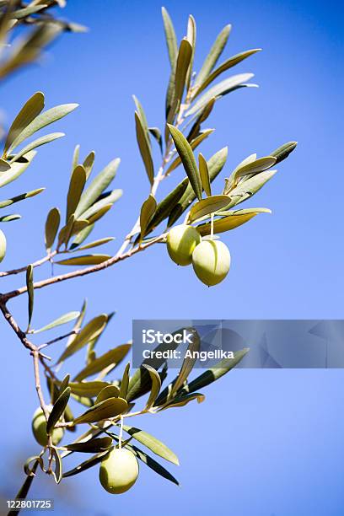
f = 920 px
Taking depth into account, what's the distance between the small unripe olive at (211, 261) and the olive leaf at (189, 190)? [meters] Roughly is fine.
0.07
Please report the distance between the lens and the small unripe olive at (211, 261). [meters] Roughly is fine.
0.44
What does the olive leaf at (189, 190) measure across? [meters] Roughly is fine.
0.01
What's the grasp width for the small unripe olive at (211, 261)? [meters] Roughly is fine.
0.02
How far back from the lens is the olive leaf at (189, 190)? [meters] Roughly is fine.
0.49
